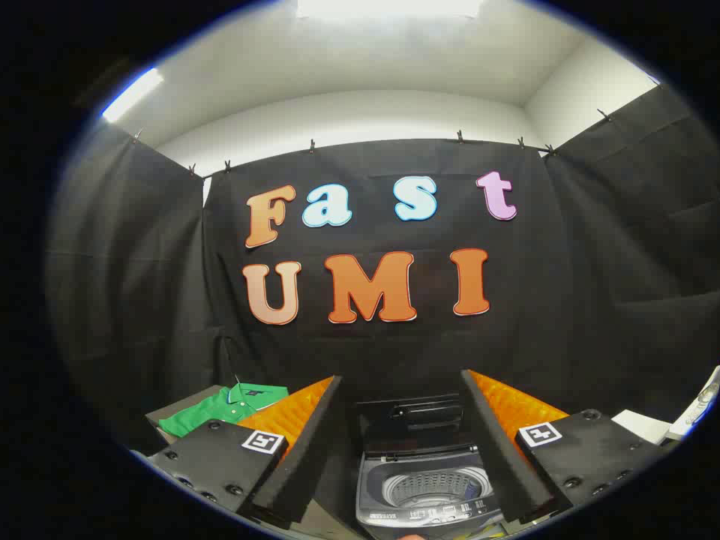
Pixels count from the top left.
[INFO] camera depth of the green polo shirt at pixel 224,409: 41.6 cm.
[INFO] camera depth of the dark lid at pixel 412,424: 47.5 cm.
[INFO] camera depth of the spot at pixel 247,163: 117.4 cm.
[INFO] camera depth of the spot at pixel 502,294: 93.0 cm.
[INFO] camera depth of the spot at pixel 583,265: 83.0 cm.
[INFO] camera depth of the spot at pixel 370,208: 106.5 cm.
